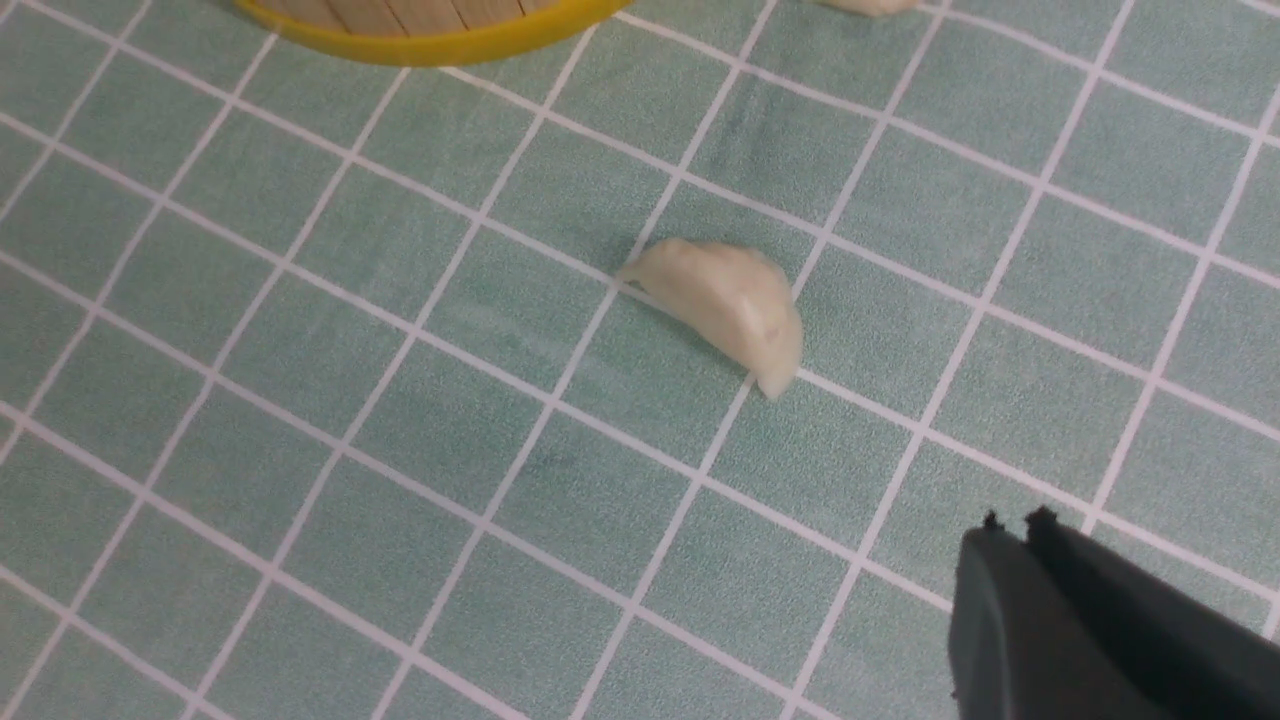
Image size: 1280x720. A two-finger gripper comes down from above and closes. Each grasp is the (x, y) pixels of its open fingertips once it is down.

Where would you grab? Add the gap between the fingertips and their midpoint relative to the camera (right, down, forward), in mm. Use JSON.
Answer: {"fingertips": [[664, 361], [779, 227]], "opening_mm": 51, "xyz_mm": [18, -24, 258]}

